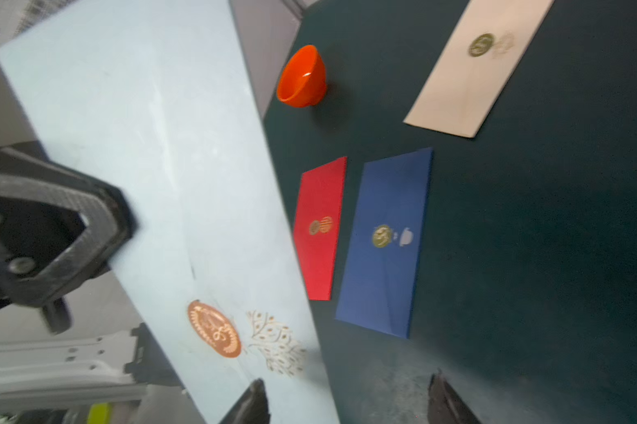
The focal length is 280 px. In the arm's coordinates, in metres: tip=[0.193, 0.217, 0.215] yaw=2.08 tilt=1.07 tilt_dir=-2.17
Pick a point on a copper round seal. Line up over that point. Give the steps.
Copper round seal: pixel (213, 327)
Where the gripper would land: (492, 388)
Gap right in the image ≈ -0.065 m
Gap up in the image ≈ 0.025 m
Image right, in the arm's axes = (cos(yaw), sin(yaw)) = (cos(2.08), sin(2.08)) = (-0.487, 0.873)
Image up, in the arm's axes = (-sin(yaw), cos(yaw)) = (-0.873, -0.487)
Move = gap right × image right + gap up × image up = -0.065 × (-0.487, 0.873) + 0.025 × (-0.873, -0.487) = (0.010, -0.069) m
New position = tip + move = (0.193, 0.217) + (0.010, -0.069) = (0.203, 0.148) m
Distance to move = √(0.010² + (-0.069)²) = 0.070 m
Already lined up (within 0.02 m)? 0.070 ≥ 0.02, so no
